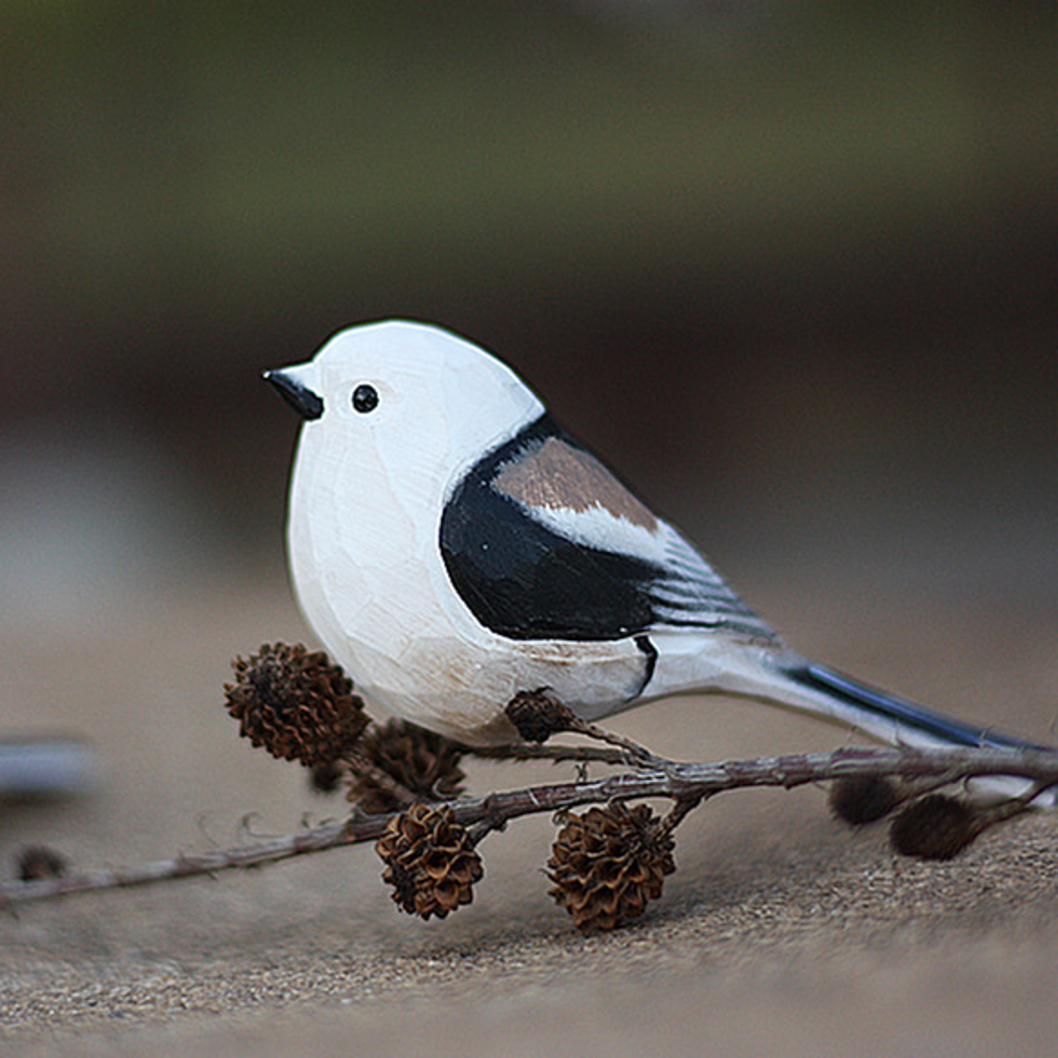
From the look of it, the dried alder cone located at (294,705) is 24.3 cm from the camera.
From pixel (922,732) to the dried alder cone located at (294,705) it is 8.2 cm.
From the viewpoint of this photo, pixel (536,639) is 24.0 cm away.
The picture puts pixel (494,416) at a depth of 24.9 cm.
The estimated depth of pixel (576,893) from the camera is 23.0 cm.
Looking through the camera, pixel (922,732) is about 25.3 cm away.
